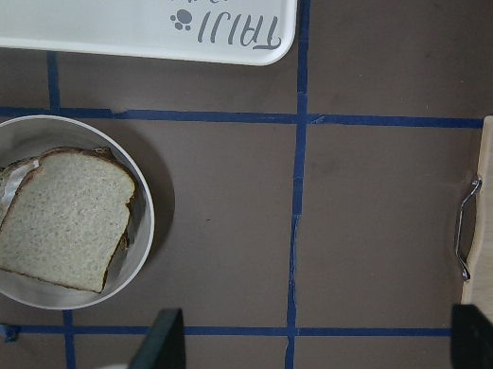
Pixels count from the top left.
Would you say the bread at (62, 229) is left or right of the gripper?

left

How far ahead of your fingertips is the bread at (62, 229), counting only the way the gripper faces? (Unit: inches) Leave out the unit.

10.7

